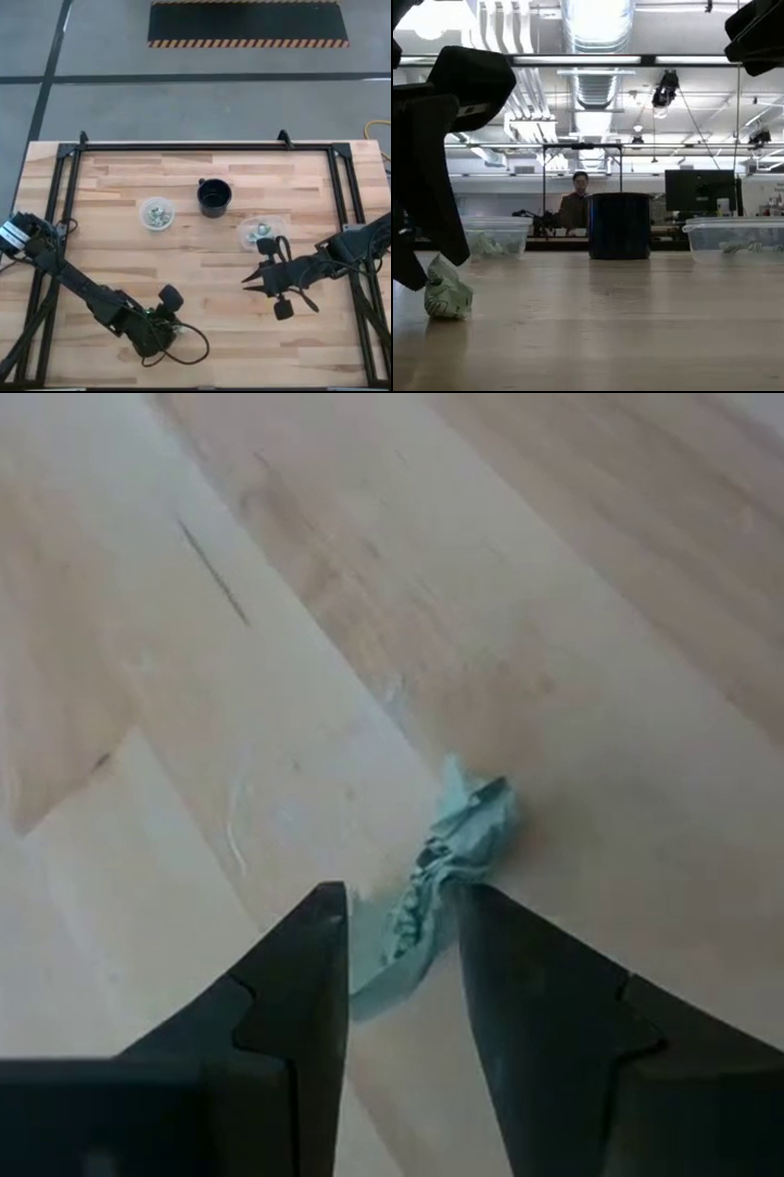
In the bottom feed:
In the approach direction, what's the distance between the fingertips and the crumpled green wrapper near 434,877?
The crumpled green wrapper near 434,877 is 0.8 cm ahead.
